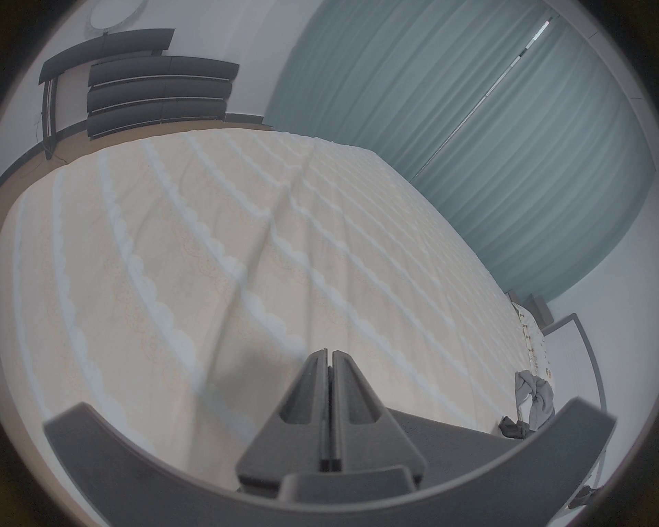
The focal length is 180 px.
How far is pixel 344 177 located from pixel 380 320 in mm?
380

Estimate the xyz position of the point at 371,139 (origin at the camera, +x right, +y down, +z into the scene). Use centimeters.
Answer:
(34.3, -97.8, 121.2)

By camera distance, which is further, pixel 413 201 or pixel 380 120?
pixel 380 120

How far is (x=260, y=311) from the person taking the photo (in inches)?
5.92

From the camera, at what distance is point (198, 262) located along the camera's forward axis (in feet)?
0.473

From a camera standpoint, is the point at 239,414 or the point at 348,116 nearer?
the point at 239,414

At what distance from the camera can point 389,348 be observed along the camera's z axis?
19.8 centimetres

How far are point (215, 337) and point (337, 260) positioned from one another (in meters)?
0.168

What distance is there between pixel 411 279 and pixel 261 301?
0.266 meters

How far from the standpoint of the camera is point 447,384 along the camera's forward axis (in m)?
0.207

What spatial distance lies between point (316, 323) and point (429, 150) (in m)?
1.444

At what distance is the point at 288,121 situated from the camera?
1473 mm

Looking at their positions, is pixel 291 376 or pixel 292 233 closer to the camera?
pixel 291 376

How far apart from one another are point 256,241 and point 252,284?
5.5 cm

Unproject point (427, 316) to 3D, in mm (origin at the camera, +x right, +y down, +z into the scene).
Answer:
(170, 90, 274)

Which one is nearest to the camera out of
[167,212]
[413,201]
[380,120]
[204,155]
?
[167,212]

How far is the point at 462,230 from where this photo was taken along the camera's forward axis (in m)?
1.167

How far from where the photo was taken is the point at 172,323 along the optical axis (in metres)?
0.106

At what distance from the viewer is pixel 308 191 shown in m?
0.308

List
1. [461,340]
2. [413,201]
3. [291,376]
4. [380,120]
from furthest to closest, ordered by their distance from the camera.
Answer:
[380,120] → [413,201] → [461,340] → [291,376]

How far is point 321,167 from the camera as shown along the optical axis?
412 millimetres

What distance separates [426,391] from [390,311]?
0.396ft

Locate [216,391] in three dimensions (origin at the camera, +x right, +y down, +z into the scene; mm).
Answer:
(-80, 91, 97)
